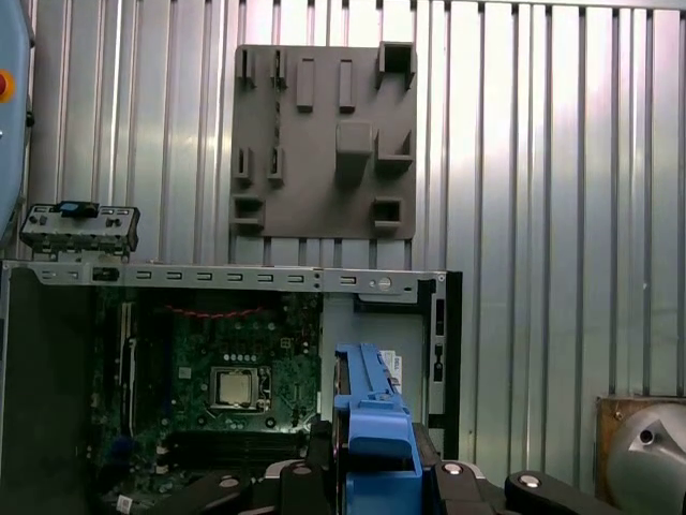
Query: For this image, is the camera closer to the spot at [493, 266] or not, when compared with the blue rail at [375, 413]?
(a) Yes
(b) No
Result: b
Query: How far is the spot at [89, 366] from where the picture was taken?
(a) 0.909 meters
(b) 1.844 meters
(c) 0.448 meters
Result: c
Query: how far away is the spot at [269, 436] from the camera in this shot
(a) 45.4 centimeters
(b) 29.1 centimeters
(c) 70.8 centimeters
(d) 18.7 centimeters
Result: a
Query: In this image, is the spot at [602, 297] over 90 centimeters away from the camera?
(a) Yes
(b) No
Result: b
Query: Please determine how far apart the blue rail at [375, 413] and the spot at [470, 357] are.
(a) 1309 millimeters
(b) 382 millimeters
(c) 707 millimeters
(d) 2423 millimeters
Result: b
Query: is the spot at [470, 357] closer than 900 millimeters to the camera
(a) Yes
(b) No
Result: a
